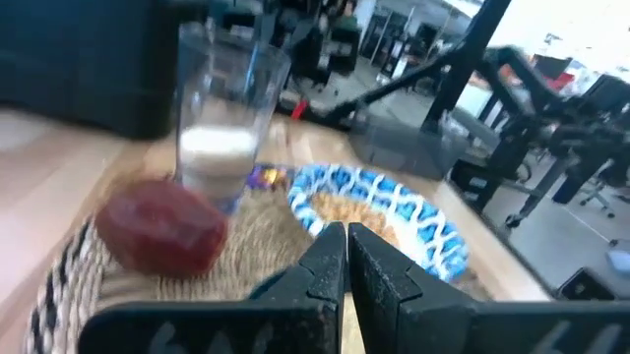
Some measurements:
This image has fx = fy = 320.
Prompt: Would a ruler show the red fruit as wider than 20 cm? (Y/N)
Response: N

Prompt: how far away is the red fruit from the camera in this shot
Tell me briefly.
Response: The camera depth at the red fruit is 19.1 cm.

